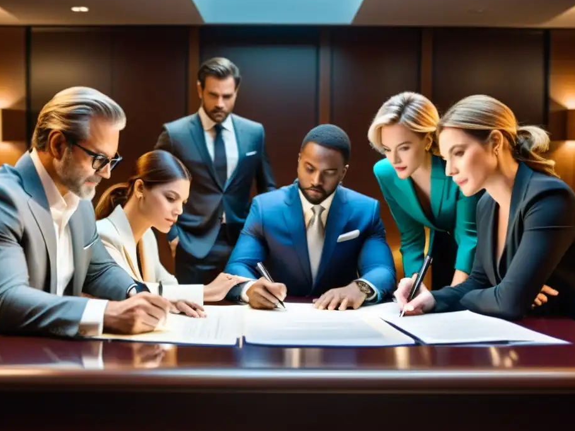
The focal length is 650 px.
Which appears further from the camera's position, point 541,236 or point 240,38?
point 240,38

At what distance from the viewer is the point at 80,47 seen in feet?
19.2

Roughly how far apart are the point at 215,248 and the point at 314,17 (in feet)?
9.00

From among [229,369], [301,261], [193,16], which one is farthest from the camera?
[193,16]

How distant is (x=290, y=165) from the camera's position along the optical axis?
5.94 meters

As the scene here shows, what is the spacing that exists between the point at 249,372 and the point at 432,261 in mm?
1891

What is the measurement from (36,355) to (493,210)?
4.60 feet

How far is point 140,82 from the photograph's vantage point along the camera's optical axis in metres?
5.87

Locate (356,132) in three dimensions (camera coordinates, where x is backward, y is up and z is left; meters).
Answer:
(-5.95, 0.76, -0.63)

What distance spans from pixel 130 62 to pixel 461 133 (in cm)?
447

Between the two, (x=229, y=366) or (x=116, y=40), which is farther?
(x=116, y=40)

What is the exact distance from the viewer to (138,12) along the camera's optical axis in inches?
211

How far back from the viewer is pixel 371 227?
8.44ft

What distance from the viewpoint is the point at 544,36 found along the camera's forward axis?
19.5ft

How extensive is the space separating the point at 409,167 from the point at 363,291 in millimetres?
700

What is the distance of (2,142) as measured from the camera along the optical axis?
232 inches

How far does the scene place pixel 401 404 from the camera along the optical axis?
3.63 feet

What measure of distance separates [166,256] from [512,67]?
3.56 m

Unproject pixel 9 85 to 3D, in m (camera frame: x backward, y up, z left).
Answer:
(-5.85, 1.18, 2.52)

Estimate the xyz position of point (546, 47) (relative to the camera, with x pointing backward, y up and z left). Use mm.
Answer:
(-5951, 1527, -2358)

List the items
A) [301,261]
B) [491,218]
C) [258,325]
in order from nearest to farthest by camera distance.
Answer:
[258,325]
[491,218]
[301,261]

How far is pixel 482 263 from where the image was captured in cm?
204

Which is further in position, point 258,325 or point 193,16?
point 193,16
